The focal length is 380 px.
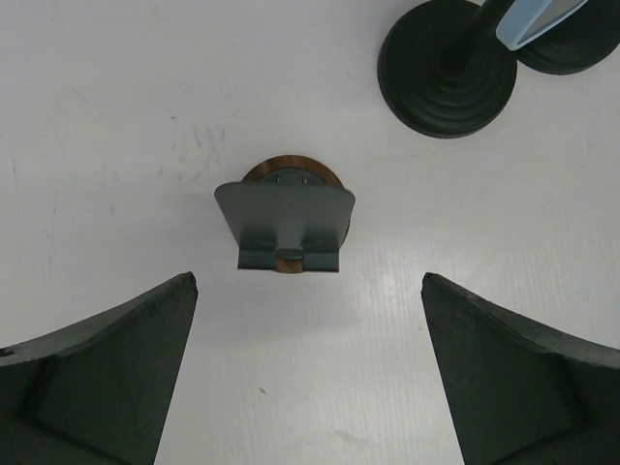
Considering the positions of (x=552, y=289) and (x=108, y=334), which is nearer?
(x=108, y=334)

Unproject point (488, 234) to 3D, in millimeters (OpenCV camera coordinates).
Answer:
(146, -3, 312)

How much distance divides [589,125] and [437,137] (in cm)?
13.5

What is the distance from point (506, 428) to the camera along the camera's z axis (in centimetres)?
8.6

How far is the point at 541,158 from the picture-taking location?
1.041ft

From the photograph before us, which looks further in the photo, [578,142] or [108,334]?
[578,142]

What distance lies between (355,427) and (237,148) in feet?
0.793

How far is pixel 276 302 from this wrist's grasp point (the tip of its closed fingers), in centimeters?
15.9

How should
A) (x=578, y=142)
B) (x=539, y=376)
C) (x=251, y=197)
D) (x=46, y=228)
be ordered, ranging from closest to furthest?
(x=539, y=376), (x=251, y=197), (x=46, y=228), (x=578, y=142)

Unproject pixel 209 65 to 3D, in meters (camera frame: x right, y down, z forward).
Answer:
(-0.084, -0.142, 0.309)

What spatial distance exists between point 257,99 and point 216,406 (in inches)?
9.73

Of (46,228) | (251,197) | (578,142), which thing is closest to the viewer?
(251,197)

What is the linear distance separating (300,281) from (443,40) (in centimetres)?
22.3

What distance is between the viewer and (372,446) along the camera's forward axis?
0.300m

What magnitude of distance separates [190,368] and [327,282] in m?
0.127

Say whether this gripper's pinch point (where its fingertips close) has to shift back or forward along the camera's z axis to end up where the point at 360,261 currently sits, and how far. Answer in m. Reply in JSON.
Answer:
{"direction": "forward", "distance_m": 0.157}

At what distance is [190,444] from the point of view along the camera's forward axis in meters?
0.294

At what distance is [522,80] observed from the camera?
12.60 inches

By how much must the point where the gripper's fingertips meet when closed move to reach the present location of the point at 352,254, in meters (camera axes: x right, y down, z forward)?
(0.034, -0.005, 0.157)

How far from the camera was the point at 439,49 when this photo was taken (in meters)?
0.299

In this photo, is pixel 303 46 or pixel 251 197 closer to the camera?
pixel 251 197

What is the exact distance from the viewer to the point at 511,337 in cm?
8.4

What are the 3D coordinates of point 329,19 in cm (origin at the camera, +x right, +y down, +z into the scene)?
(1.5, -18.3, 31.5)

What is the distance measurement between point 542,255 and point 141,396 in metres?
0.319

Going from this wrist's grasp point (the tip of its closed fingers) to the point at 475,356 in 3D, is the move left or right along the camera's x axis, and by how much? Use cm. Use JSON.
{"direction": "right", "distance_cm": 4.5}

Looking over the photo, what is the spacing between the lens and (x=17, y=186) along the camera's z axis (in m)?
0.298

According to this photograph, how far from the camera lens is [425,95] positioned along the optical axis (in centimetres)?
29.9
